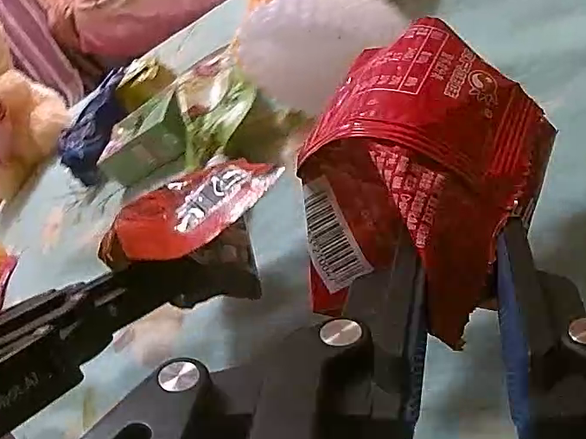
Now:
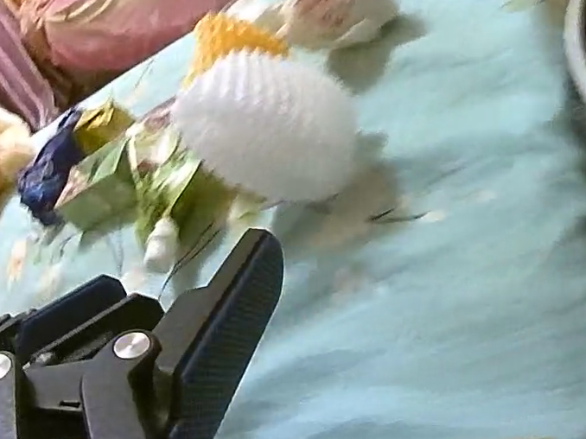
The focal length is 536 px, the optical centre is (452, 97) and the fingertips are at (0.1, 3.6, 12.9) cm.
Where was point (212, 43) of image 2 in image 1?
out of view
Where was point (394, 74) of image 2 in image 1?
[449, 9]
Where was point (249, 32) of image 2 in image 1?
out of view
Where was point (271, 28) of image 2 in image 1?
out of view
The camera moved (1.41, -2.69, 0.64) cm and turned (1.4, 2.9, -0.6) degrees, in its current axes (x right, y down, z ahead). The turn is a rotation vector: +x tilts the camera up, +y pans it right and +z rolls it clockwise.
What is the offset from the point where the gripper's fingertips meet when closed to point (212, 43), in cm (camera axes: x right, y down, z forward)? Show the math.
Same point in image 1: out of view, so can't triangulate
Depth by eye: about 25.6 cm
Right of the camera: about -12.4 cm
Down from the camera: about -2.8 cm
From the fingertips = (right, down, depth) - fingertips = (-12.4, -2.8, 25.6) - (0.1, 3.6, 12.9) = (-12.5, -6.4, 12.7) cm
Between the fingers? no
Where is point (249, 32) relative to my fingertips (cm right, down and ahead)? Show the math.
Same point in image 1: out of view, so can't triangulate
Depth by eye: about 26.4 cm
Right of the camera: about -10.6 cm
Down from the camera: about -3.4 cm
From the fingertips = (right, down, depth) - fingertips = (-10.6, -3.4, 26.4) - (0.1, 3.6, 12.9) = (-10.7, -7.0, 13.5) cm
Between the fingers? no
